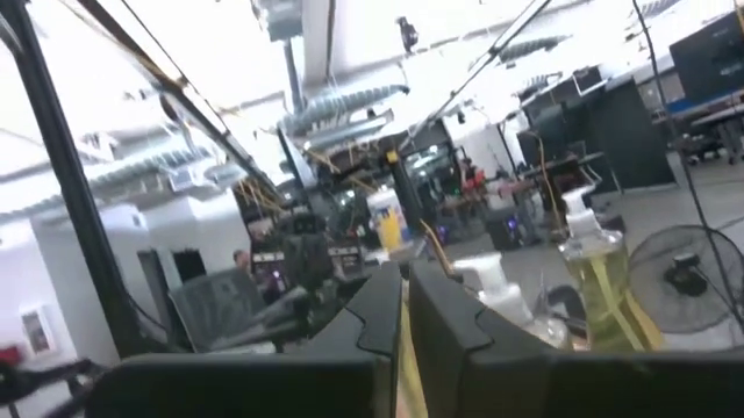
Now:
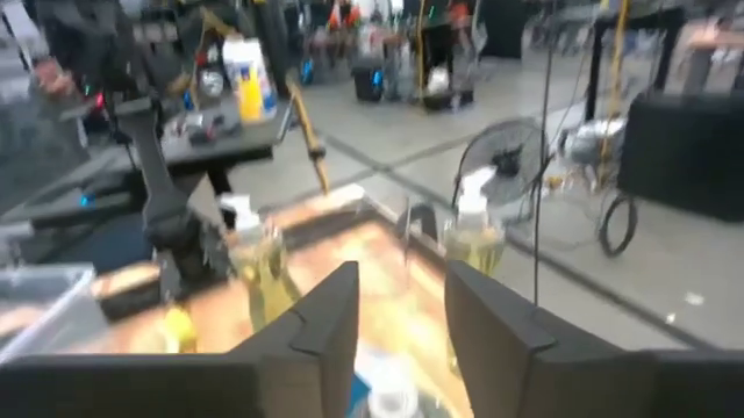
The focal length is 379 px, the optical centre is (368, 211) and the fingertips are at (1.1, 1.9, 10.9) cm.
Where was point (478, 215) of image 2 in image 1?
[590, 222]
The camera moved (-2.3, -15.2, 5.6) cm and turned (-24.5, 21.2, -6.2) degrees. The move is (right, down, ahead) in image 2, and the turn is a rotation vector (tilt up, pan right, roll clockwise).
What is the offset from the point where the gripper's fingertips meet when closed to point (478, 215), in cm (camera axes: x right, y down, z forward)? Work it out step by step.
Match in image 1: (590, 222)
Lens distortion: small
Corrected for the turn = (590, 222) rotated by (24.5, -21.2, 6.2) degrees = (442, 76)
Disparity in y = 76 - 215 = -139 px
Pixels from centre = 76 - 211 = -135 px
Depth = (focal length · move down - pixels from centre · move ahead) / disparity = (379 · (-15.2) - (-135) · 5.6) / (-139) = (-5760.8 - (-756)) / (-139) = -5004.8 / (-139) = 36.0 cm
Right of the camera = (x - centre x) · depth / focal length = (478 - 368) · 36.0 / 379 = 10.4 cm
Down from the camera = (y - centre y) · depth / focal length = (215 - 211) · 36.0 / 379 = 0.4 cm
Offset = (right, down, depth) - fingertips = (10.4, 0.4, 36.0) - (1.1, 1.9, 10.9) = (9.3, -1.5, 25.1) cm
Between the fingers? no
